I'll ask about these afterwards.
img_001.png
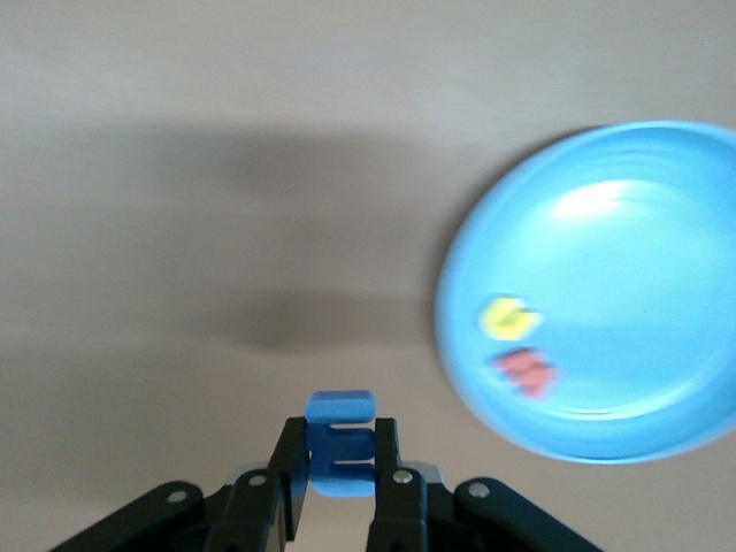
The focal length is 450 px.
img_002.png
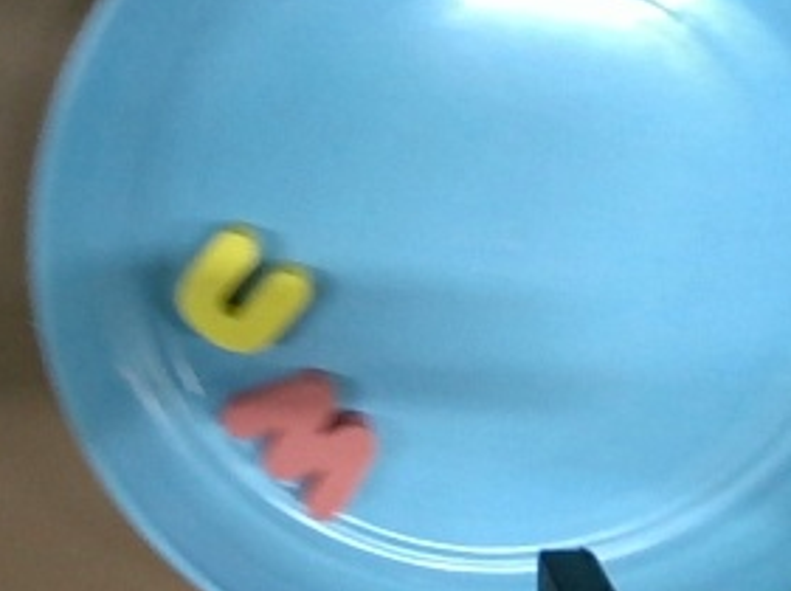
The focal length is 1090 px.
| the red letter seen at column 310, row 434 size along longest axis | 3 cm |
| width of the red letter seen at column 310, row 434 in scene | 2 cm |
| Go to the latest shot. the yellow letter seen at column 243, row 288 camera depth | 24 cm |
